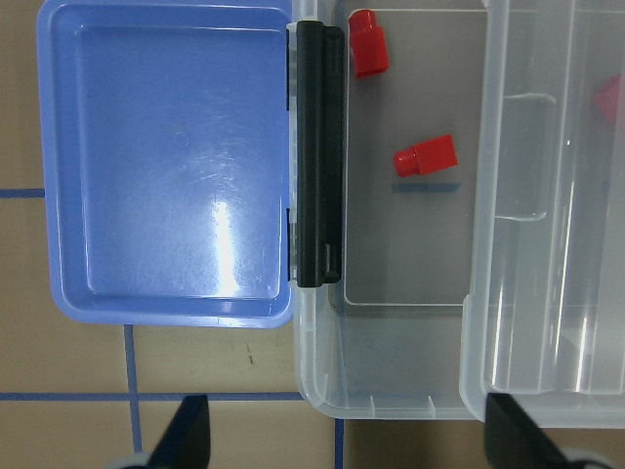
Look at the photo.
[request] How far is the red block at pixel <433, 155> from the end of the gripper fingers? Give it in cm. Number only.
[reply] 32.5
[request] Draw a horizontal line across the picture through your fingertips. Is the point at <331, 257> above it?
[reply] yes
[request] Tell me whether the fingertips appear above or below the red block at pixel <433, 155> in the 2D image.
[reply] below
